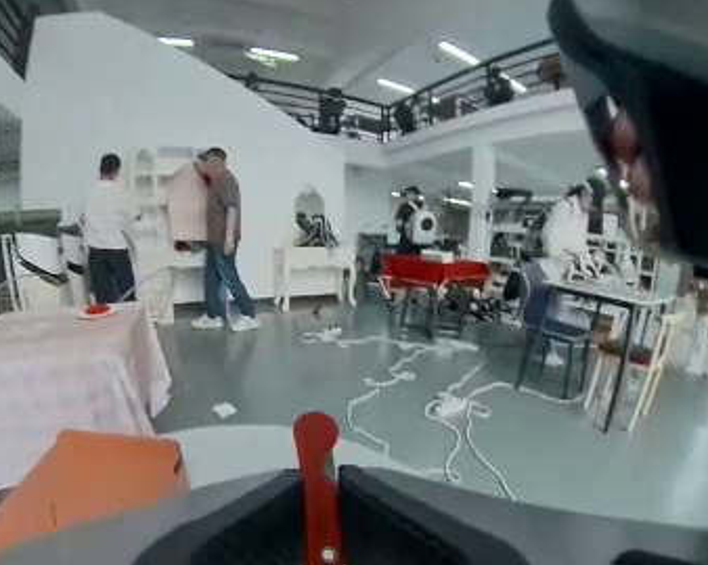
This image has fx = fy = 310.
**Question:** quick q: the table seen at x=250, y=453 under 2 ft from the cam?
Options: Yes | No
**Answer:** Yes

**Question:** quick q: the spot at x=202, y=266 under 20 ft from the cam?
Options: Yes | No
**Answer:** Yes

**Question:** quick q: the spot at x=300, y=199 under 30 ft from the cam?
Options: No | Yes
**Answer:** Yes

**Question:** quick q: the spot at x=160, y=126 under 7 ft from the cam?
Options: Yes | No
**Answer:** No

**Question:** quick q: the spot at x=340, y=84 under 60 ft from the cam?
Options: Yes | No
**Answer:** Yes

**Question:** quick q: the spot at x=338, y=36 under 10 ft from the cam?
Options: Yes | No
**Answer:** No

